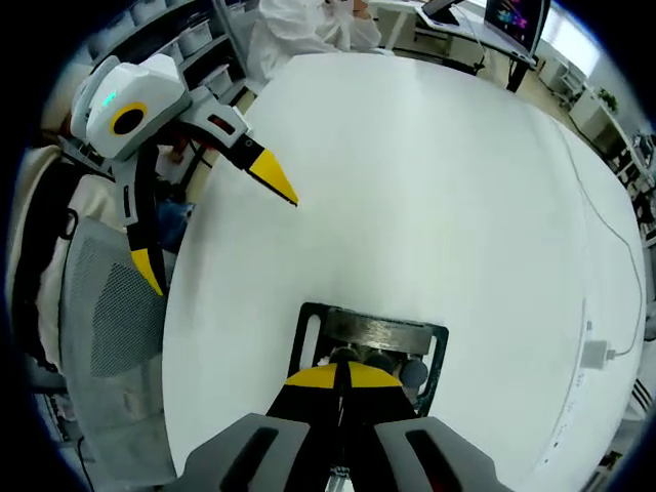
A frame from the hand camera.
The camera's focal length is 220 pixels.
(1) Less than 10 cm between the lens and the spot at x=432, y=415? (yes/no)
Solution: no
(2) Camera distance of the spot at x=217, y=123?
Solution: 12.0 cm
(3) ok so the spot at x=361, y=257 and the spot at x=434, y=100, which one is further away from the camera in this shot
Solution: the spot at x=434, y=100
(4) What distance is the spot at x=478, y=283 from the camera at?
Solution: 18.4 cm
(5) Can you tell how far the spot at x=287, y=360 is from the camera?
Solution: 18.5 cm
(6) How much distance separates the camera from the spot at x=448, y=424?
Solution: 15.4 cm
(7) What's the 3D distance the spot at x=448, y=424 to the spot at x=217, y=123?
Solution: 33.9 cm
